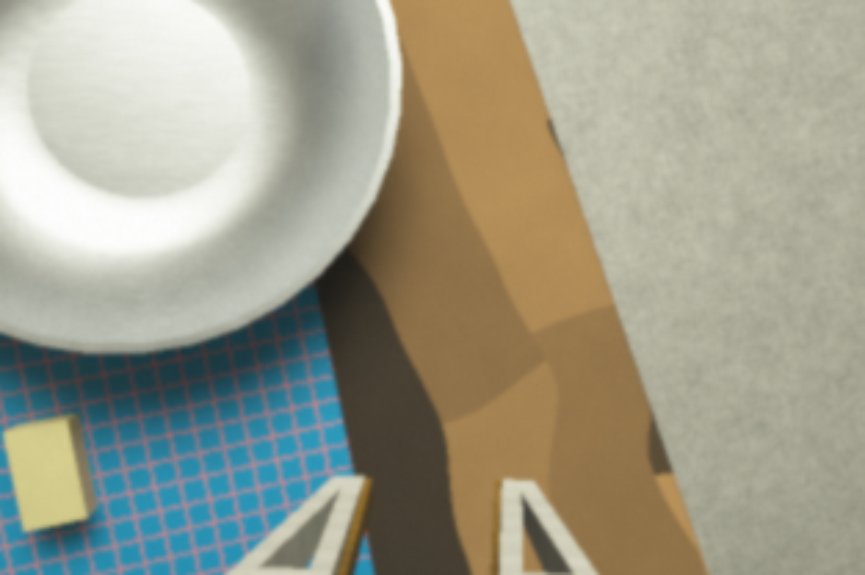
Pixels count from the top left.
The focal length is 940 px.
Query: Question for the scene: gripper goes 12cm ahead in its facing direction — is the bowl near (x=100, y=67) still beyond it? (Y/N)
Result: Y
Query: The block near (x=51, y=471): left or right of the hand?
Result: Left, that's it.
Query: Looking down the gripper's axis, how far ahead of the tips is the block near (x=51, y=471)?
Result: Approx. 16.0cm.
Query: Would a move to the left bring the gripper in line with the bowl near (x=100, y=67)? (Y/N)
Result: Y
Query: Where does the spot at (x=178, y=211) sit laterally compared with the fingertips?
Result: Just about 10.9cm left.
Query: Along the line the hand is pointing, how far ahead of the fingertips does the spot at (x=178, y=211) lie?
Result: Approximately 20.8cm.
